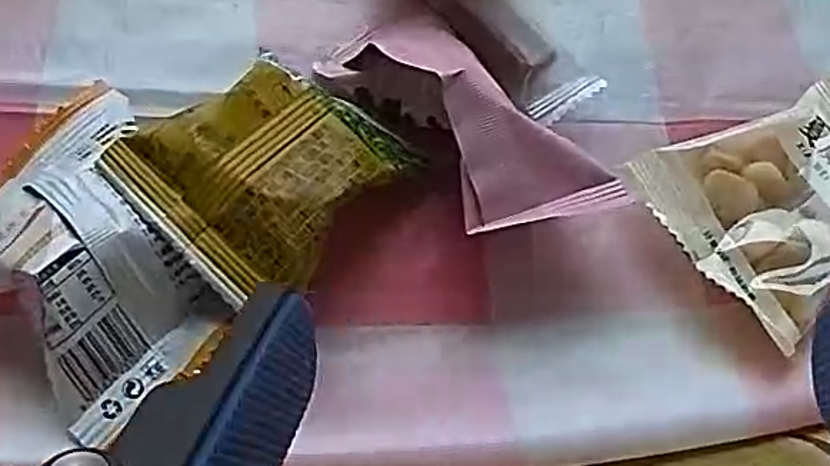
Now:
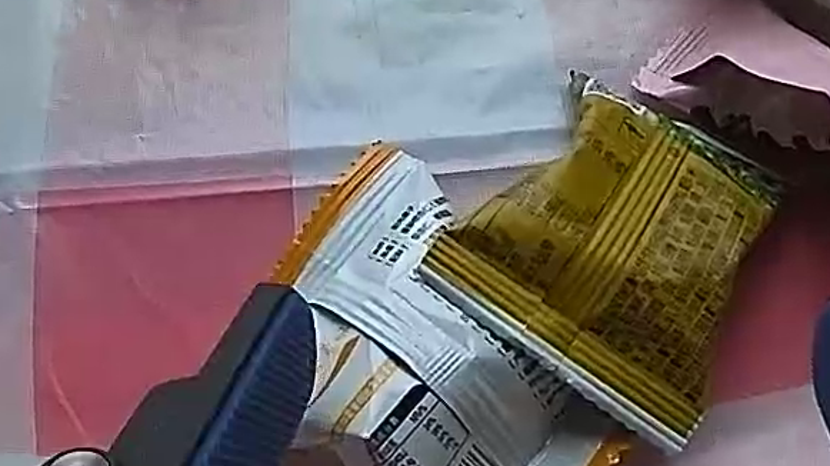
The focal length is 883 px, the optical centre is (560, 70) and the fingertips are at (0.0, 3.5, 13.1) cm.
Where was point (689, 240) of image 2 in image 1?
[305, 172]
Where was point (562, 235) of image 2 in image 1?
[202, 150]
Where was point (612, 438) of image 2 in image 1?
[227, 321]
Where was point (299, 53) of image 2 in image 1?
[62, 14]
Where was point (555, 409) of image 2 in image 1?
[188, 292]
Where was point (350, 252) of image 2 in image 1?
[59, 153]
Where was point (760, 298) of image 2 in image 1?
[389, 239]
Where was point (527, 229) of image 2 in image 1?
[178, 142]
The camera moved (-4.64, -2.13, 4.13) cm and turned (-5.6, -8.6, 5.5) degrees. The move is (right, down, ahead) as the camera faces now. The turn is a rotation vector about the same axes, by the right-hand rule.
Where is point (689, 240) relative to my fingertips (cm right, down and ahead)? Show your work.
Match in image 1: (305, 172)
Lens distortion: small
Corrected for the turn = (305, 172) rotated by (5.6, 8.6, -5.5) degrees = (451, 100)
Shift in x = 451 − 689 = -238 px
Pixels from centre = 451 − 560 = -109 px
Depth = (focal length × move right − pixels from centre × move ahead) ÷ shift = (883 × (-4.64) − (-109) × 4.13) ÷ (-238) = (-4097.12 − (-450.17)) ÷ (-238) = -3646.95 ÷ (-238) = 15.3 cm
Right of the camera = (x − centre x) × depth ÷ focal length = (689 − 560) × 15.3 ÷ 883 = 2.2 cm
Down from the camera = (y − centre y) × depth ÷ focal length = (240 − 70) × 15.3 ÷ 883 = 2.9 cm
Offset = (right, down, depth) − fingertips = (2.2, 2.9, 15.3) − (0.0, 3.5, 13.1) = (2.2, -0.6, 2.2) cm
Between the fingers? no
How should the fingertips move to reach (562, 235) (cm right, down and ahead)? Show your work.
Match in image 1: (202, 150)
Lens distortion: too large to triangulate
Depth by eye ≈ 14.0 cm
Right of the camera = (x − centre x) × depth ÷ focal length = (562 − 560) × 14.0 ÷ 883 = 0.0 cm
Down from the camera = (y − centre y) × depth ÷ focal length = (235 − 70) × 14.0 ÷ 883 = 2.6 cm
Offset = (right, down, depth) − fingertips = (0.0, 2.6, 14.0) − (0.0, 3.5, 13.1) = (0.0, -0.9, 0.9) cm
Between the fingers? maybe
